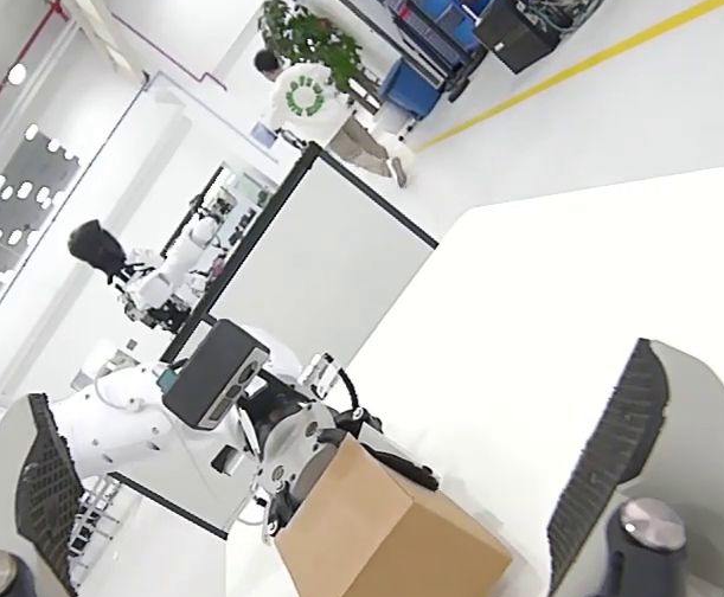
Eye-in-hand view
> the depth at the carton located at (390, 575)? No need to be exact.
About 1ft
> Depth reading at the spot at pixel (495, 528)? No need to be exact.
About 1ft
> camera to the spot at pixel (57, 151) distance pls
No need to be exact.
About 17ft
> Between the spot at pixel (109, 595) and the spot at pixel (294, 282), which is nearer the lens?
The spot at pixel (294, 282)
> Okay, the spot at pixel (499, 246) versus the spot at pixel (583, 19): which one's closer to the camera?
The spot at pixel (499, 246)
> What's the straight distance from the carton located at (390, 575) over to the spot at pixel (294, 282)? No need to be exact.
About 3ft
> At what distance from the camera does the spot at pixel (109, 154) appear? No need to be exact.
About 17ft
